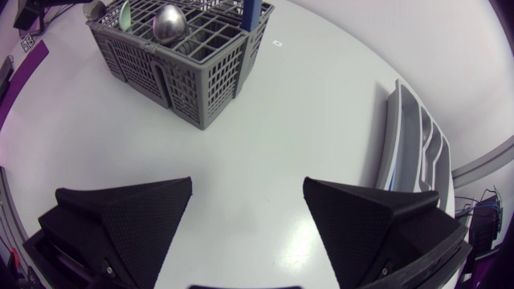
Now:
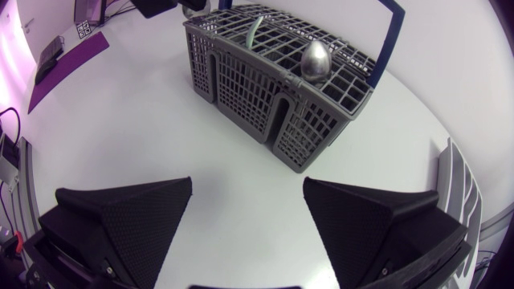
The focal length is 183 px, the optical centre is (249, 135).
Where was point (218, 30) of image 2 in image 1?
[110, 20]
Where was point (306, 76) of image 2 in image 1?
[162, 40]
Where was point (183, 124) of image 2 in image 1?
[105, 107]
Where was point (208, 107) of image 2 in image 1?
[124, 87]
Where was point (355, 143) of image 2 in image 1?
[271, 91]
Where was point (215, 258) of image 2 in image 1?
hidden
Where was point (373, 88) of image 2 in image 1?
[246, 31]
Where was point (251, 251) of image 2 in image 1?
hidden
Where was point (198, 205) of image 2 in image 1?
[120, 175]
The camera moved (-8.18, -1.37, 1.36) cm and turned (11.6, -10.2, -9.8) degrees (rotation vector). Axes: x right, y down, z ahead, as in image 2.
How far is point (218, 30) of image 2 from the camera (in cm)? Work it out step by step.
In image 1: (110, 20)
Lens distortion: too large to triangulate
Depth by eye ~ 17.5 cm
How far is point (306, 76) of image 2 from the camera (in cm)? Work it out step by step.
In image 1: (162, 40)
Lens distortion: too large to triangulate
Depth by eye ~ 13.3 cm
